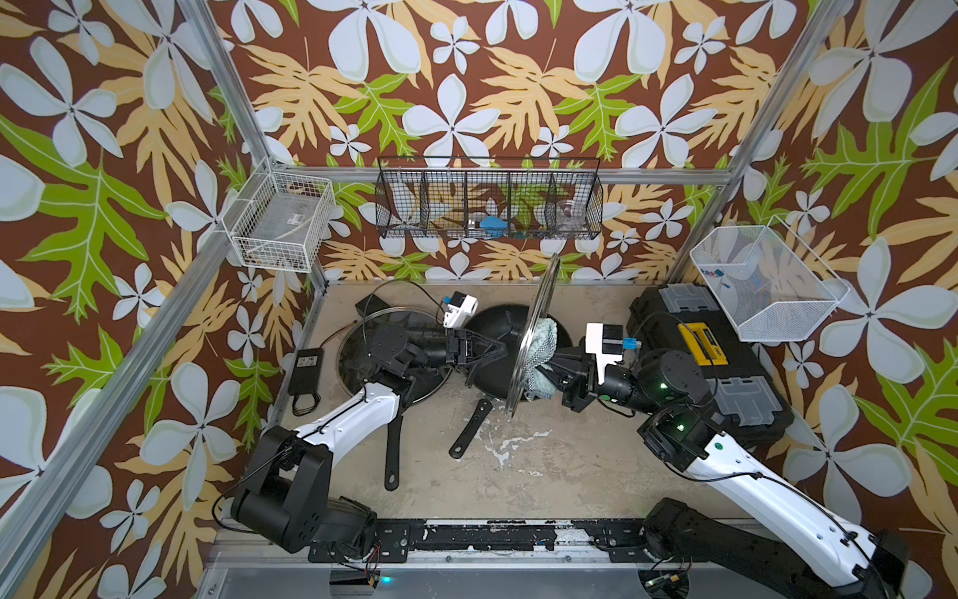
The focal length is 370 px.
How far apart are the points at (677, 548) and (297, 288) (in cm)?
114.3
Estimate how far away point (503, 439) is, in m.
0.90
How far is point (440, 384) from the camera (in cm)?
89.7
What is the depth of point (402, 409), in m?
0.64
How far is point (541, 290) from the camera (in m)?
0.53
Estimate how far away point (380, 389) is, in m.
0.62
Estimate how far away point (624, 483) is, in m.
0.84
